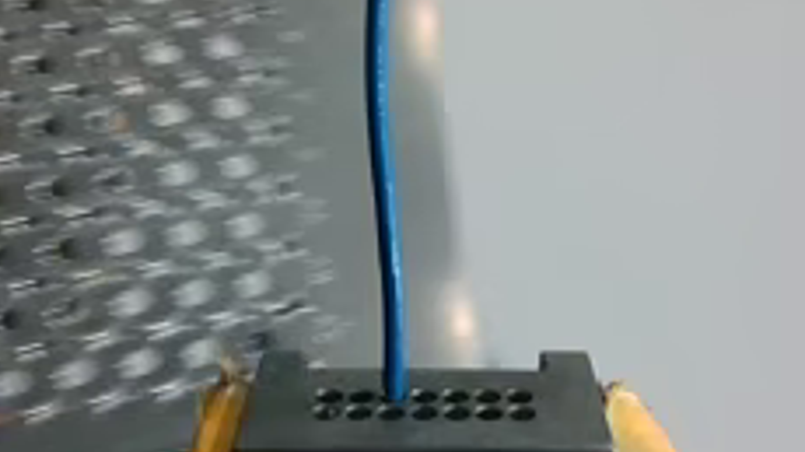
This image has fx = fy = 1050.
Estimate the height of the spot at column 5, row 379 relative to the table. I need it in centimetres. 0.0
